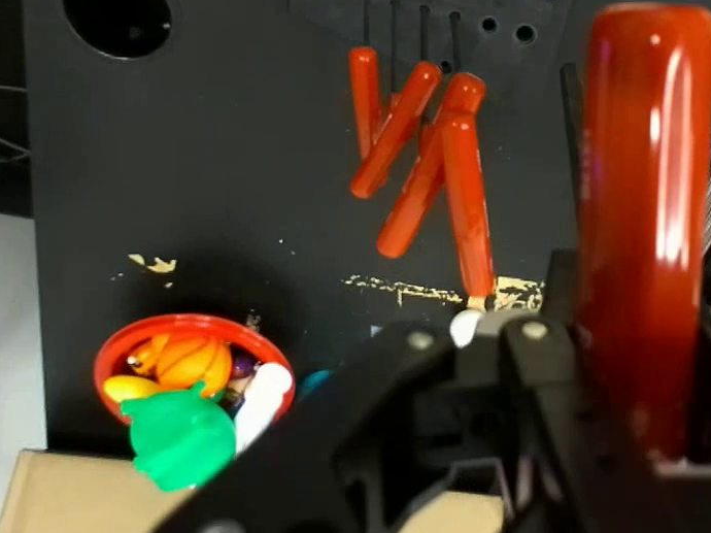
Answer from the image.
The straight-line distance between the red-orange handle at (366, 98) and the red-orange T-handle hex key at (650, 82) is 26.5 cm.
In reality, the red-orange T-handle hex key at (650, 82) is 2.0 cm wide.
From the camera's viewpoint, the closer of the red-orange T-handle hex key at (650, 82) and the orange-red key at (421, 82) is the red-orange T-handle hex key.
The red-orange handle at (366, 98) is at a depth of 37.0 cm.
